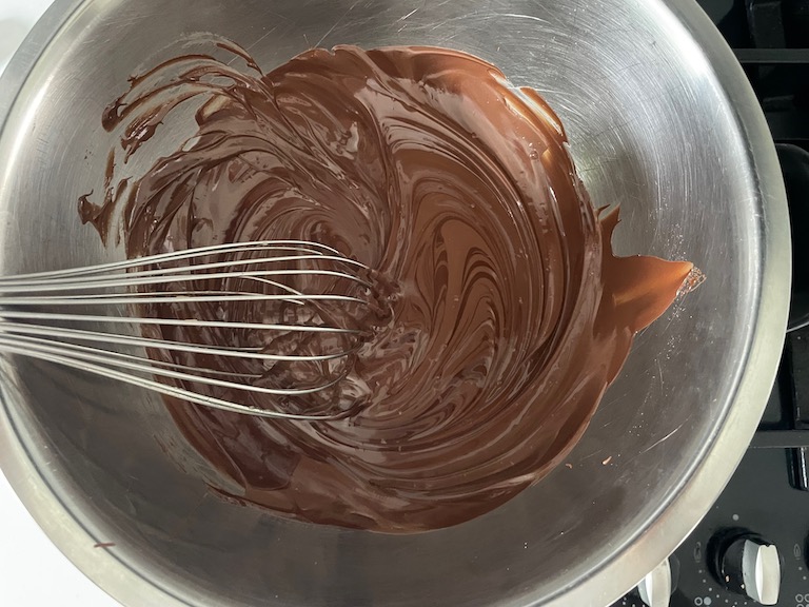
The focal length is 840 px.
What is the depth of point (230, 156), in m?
0.496
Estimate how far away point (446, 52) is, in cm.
48.4
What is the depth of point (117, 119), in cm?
44.0
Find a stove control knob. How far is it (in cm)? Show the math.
Pixel: (751, 568)
Edges: (732, 540), (775, 604)
Size in the image = √((775 - 732)² + (604 - 540)²) = 77 px
True size ≈ 3.9 cm
Depth = focal length · true size / size in the image = 840 · 3.9 / 77 = 42.5 cm
